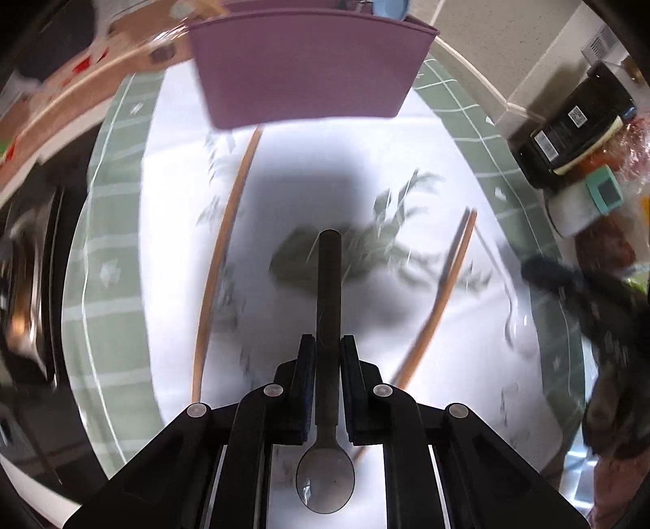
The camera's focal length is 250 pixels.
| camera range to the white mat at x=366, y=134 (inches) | 7.7 |
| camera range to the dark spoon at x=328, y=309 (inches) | 4.9 |
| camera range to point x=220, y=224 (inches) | 6.2 |
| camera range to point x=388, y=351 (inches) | 5.8 |
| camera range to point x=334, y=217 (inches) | 6.6 |
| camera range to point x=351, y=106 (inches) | 7.2 |
